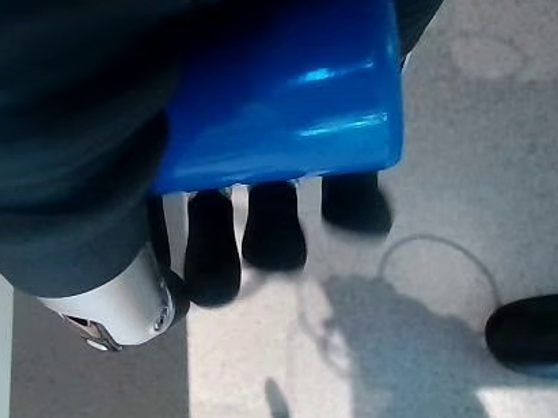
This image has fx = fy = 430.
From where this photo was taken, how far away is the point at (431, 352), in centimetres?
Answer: 44.9 centimetres.
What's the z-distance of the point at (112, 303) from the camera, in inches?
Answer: 3.5 inches.
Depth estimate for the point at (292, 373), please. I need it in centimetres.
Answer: 46.3 centimetres.
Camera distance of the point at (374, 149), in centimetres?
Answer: 8.5 centimetres.
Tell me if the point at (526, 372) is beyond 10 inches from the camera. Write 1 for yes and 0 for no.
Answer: 1
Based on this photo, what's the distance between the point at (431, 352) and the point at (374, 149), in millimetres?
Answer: 420 millimetres.
